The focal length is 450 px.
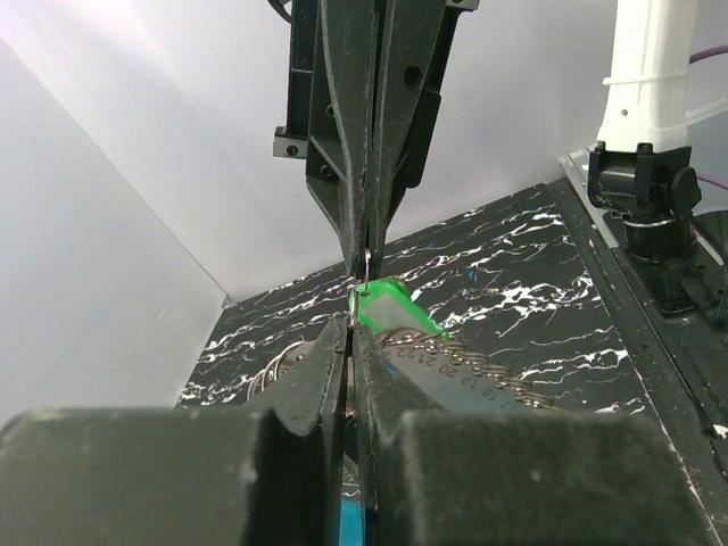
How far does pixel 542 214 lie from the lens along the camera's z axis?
2.227 feet

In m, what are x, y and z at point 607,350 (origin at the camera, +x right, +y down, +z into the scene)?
(0.261, 0.077, 0.456)

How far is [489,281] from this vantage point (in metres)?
0.626

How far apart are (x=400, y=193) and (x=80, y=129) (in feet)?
2.662

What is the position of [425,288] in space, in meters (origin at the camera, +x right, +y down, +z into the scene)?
(0.108, 0.018, 0.687)

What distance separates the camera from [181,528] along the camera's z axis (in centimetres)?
2.9

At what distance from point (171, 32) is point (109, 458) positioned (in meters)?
0.810

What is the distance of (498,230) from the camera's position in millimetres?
704

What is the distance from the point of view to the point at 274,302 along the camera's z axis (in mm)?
903

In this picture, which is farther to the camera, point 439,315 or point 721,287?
point 439,315

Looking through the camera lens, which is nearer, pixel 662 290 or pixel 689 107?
pixel 662 290

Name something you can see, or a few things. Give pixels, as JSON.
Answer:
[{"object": "green key", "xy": [393, 311]}]

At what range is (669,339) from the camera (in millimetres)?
436

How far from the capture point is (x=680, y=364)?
41.4cm

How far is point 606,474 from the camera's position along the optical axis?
1.21 inches

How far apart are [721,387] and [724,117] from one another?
1.521 ft

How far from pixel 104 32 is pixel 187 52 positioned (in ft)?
0.440

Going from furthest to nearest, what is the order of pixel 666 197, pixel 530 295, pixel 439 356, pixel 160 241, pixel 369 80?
1. pixel 160 241
2. pixel 530 295
3. pixel 666 197
4. pixel 369 80
5. pixel 439 356
